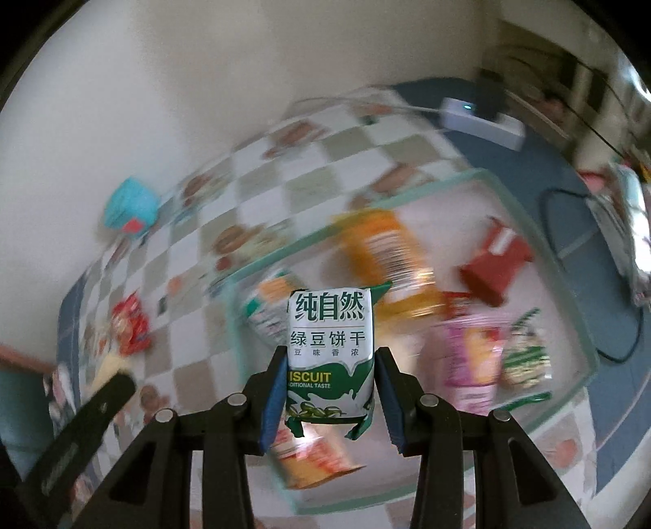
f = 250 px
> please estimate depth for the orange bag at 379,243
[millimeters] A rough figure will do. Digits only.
176
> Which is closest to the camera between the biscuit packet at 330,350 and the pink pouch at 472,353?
biscuit packet
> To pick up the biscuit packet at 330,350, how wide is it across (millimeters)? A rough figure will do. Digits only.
38
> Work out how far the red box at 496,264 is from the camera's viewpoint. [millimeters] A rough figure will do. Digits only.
171
